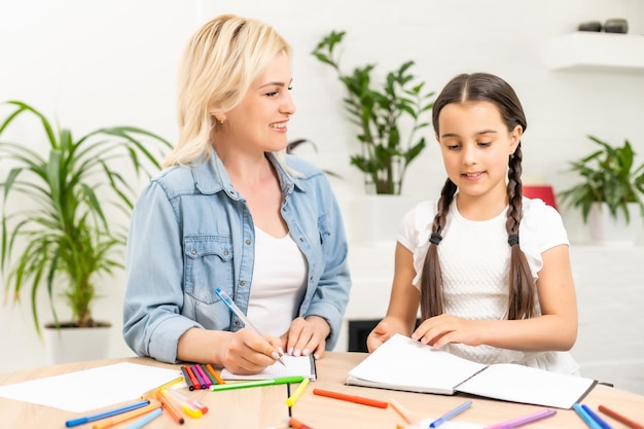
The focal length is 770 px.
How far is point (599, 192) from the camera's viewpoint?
3.36 meters

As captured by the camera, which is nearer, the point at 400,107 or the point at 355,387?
the point at 355,387

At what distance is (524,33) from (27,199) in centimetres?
221

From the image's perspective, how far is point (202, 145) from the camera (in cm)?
167

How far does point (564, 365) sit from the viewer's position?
5.16 feet

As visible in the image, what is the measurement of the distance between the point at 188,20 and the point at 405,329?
1.88 metres

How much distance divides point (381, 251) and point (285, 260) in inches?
53.7

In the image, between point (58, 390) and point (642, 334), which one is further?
point (642, 334)

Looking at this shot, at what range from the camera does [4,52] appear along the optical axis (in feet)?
9.48

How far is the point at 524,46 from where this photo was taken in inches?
135

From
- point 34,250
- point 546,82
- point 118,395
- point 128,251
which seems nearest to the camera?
point 118,395

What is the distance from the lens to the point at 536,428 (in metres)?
1.06

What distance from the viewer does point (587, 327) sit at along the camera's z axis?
3.20 meters

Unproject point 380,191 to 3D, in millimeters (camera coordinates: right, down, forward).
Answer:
(237, -92, 3141)

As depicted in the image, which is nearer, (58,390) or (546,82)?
(58,390)

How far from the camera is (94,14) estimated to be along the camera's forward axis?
2.97 metres

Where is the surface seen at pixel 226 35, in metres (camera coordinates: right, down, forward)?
(-0.20, -0.38, 1.64)

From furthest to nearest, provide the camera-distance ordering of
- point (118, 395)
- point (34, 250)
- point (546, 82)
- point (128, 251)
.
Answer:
1. point (546, 82)
2. point (34, 250)
3. point (128, 251)
4. point (118, 395)

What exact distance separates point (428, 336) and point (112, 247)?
1.96 metres

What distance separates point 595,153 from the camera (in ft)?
10.9

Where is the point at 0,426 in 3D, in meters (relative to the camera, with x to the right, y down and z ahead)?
(-0.45, 0.29, 1.07)

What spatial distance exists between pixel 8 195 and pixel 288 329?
5.48ft

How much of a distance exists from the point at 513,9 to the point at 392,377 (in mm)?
2549
